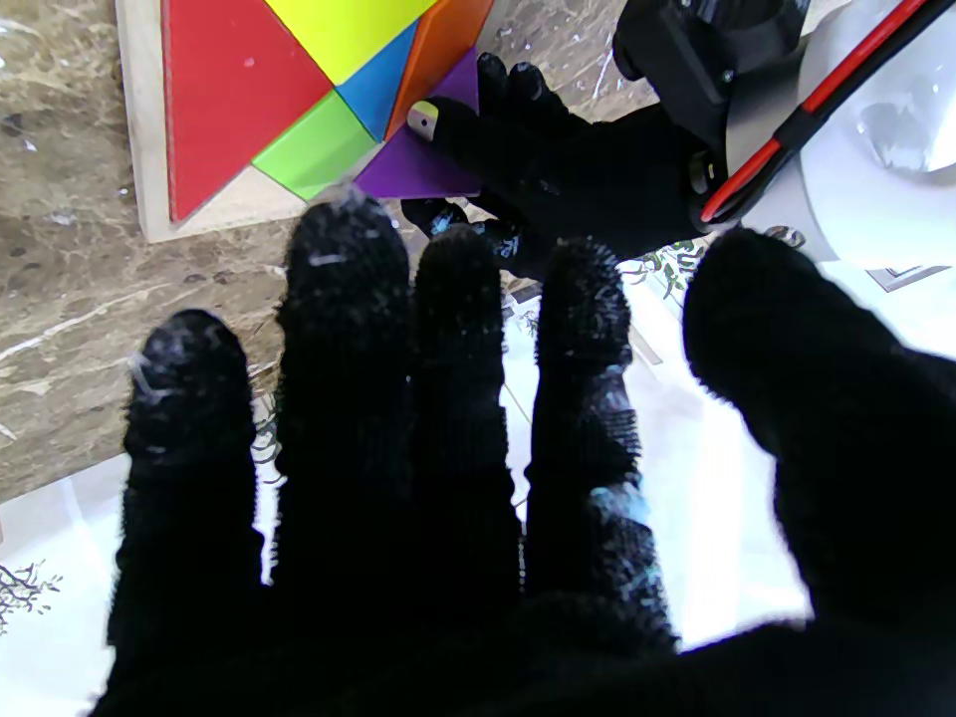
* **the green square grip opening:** 5 cm
